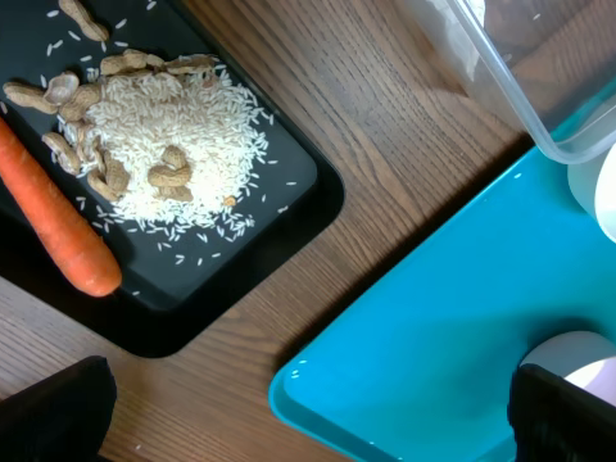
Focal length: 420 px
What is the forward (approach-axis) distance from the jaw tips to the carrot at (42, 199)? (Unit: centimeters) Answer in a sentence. Along where the gripper points, the separation between its tips and the carrot at (42, 199) is 15.8 cm.
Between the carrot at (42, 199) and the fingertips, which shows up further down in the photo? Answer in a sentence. In the photo, the fingertips appear further down.
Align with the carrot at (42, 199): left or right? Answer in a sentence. From the hand's current position, the carrot at (42, 199) is to the left.
